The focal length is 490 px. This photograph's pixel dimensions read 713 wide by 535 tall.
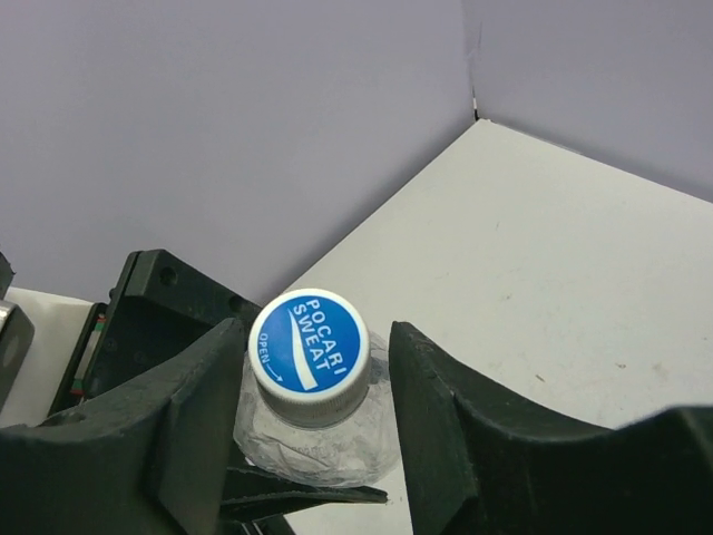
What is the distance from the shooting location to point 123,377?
0.179m

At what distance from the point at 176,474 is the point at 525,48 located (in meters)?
0.812

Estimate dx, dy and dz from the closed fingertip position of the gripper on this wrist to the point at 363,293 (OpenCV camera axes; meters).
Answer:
(0.023, 0.023, 0.617)

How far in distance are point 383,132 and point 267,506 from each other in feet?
2.235

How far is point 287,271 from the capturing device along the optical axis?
81.4 cm

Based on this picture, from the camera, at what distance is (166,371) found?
0.095 meters

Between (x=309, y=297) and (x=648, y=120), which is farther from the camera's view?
(x=648, y=120)

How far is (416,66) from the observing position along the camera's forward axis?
77.6cm

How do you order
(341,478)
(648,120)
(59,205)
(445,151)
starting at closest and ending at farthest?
(341,478)
(59,205)
(648,120)
(445,151)

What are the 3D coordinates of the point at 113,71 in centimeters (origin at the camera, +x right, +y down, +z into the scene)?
(-26.0, -20.9, 49.6)

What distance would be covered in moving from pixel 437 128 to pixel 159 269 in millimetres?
774

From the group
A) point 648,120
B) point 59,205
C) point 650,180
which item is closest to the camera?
point 59,205

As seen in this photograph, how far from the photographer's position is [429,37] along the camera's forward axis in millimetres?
765

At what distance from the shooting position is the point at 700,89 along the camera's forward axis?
602 millimetres

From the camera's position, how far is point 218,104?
59.2cm

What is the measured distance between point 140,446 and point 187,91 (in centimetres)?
57.4

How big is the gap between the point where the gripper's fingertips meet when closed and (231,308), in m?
0.074

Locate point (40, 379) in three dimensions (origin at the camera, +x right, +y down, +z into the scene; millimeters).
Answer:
(-117, 42, 171)

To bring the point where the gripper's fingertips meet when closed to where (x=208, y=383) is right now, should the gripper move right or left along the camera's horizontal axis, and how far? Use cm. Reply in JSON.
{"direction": "left", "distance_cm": 1.8}

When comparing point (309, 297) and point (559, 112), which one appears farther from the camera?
point (559, 112)

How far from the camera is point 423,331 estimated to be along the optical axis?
696 mm

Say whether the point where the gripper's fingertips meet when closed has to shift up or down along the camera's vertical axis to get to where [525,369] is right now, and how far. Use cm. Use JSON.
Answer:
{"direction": "down", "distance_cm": 11.0}

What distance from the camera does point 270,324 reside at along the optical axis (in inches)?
4.65

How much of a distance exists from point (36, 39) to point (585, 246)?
0.709 metres

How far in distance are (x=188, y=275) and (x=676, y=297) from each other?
635 mm

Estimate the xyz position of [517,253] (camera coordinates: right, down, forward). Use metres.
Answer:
(0.236, -0.021, 0.729)

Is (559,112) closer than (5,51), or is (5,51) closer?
(5,51)
